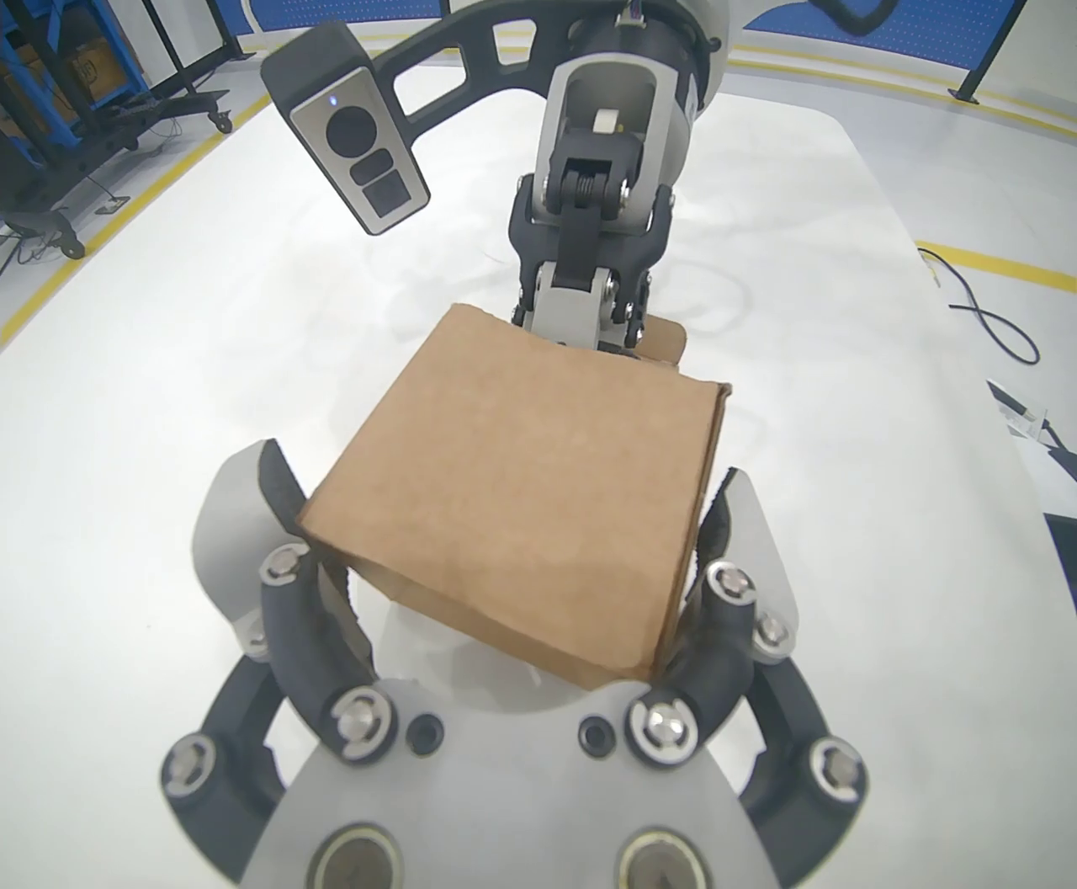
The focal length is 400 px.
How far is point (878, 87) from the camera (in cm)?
190.2
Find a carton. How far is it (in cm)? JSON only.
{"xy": [522, 480], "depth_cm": 9.3}
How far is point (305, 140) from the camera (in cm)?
13.4
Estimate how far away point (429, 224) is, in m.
0.281
